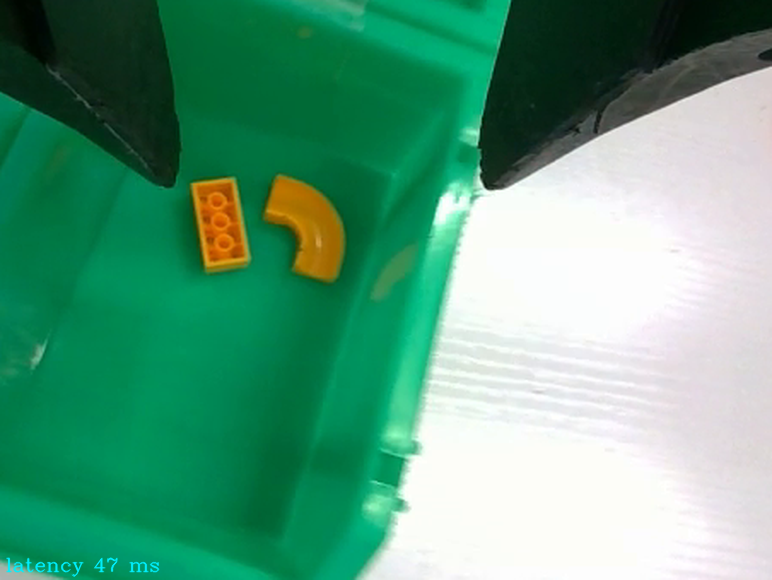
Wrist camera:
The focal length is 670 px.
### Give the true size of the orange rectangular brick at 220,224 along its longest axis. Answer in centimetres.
3.5 cm.

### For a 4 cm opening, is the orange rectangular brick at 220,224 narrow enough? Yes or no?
Yes.

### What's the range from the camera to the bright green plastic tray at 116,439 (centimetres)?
22.7 cm.

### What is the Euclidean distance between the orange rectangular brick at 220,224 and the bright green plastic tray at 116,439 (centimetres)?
8.3 cm.

